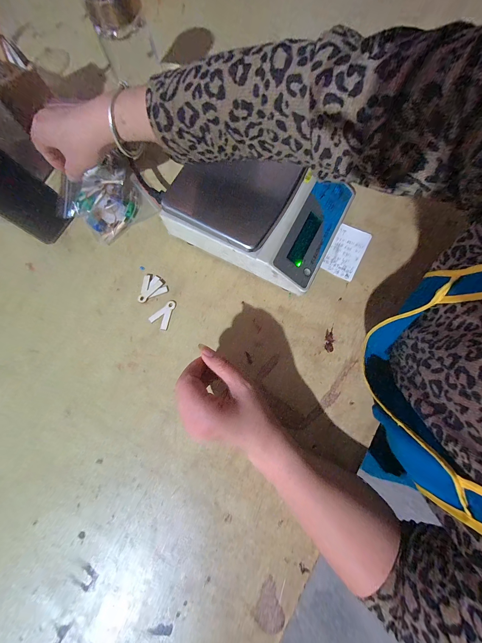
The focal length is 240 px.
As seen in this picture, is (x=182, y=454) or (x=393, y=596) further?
(x=182, y=454)

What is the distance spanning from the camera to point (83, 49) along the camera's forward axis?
1.597 ft

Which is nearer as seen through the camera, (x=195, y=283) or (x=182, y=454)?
(x=182, y=454)

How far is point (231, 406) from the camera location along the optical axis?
0.795 ft

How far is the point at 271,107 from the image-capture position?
0.209 meters

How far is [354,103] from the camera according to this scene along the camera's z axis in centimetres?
17.8

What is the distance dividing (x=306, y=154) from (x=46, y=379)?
44.1cm

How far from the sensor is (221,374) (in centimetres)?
25.9

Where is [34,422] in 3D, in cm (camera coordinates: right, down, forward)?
(-29.1, 14.2, 34.1)

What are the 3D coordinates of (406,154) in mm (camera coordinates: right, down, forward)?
(124, -125, 181)

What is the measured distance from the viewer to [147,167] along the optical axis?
17.06 inches

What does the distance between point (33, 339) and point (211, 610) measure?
16.86 inches

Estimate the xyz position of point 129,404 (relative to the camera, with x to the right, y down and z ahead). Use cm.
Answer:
(-15.8, 11.9, 34.4)

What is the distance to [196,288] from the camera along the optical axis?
381 millimetres

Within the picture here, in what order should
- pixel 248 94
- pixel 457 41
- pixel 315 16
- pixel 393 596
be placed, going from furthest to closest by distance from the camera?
pixel 315 16 → pixel 393 596 → pixel 248 94 → pixel 457 41

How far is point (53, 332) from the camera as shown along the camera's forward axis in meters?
0.368

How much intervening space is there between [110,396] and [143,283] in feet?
0.574

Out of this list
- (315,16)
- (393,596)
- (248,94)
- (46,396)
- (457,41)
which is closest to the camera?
(457,41)

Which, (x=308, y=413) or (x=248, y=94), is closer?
(x=248, y=94)

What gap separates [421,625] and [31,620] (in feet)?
1.393

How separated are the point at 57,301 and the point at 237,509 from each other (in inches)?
15.80

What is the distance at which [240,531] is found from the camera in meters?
0.303

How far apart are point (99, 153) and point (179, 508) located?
0.462m
